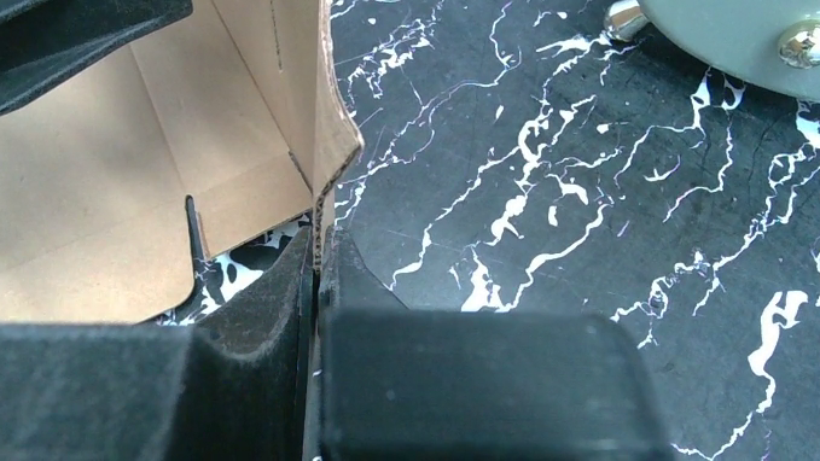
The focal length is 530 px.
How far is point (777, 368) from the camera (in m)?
0.235
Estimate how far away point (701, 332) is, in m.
0.243
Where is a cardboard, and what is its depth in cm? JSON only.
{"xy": [15, 222], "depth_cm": 26.7}
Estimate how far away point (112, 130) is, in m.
0.295
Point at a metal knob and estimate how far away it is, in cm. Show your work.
Pixel: (808, 41)
Edge pixels: (808, 19), (808, 68)
Size in pixels = 68 - 19 = 49 px
Actual size ≈ 2.3 cm
Distance = focal length × actual size / size in pixels = 530 × 2.3 / 49 = 24.9 cm
